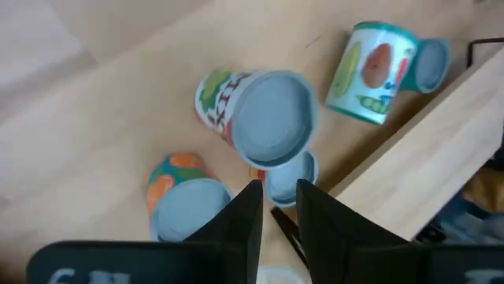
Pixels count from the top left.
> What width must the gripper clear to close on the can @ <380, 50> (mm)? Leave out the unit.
59
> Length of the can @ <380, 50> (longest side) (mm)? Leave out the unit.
88
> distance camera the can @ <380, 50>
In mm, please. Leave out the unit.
229
